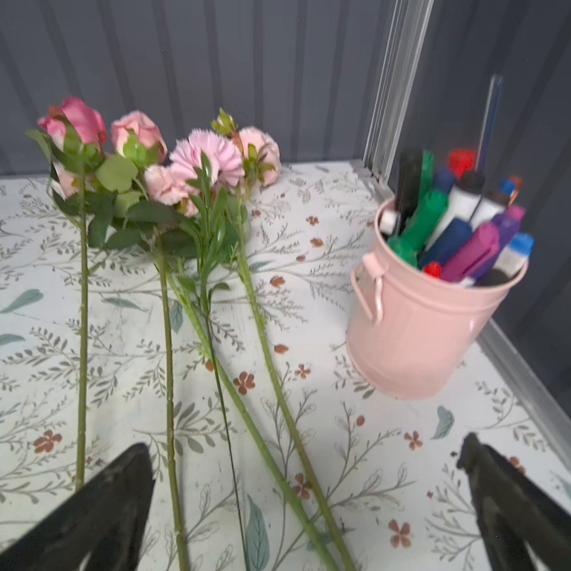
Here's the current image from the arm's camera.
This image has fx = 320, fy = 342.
the pink bucket seen at [419, 318] sideways distance from gripper	6.3 cm right
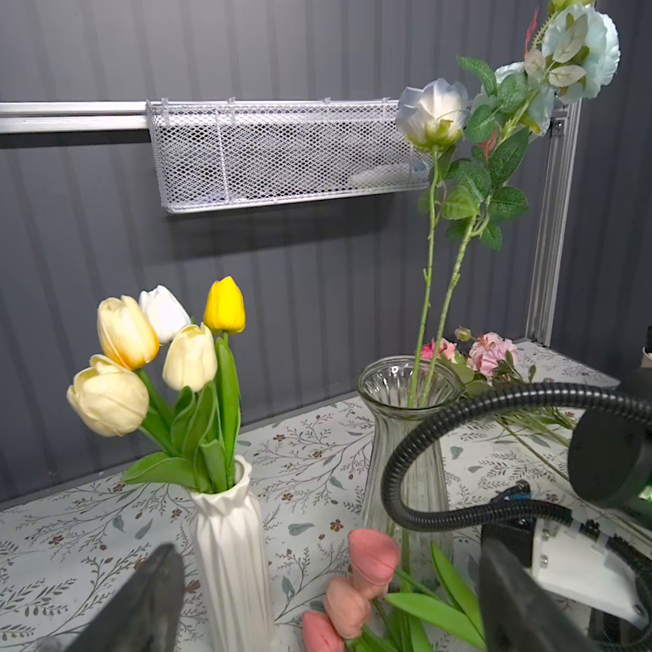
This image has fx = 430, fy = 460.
the stem seen at [433, 153] sideways distance from gripper	11.6 cm right
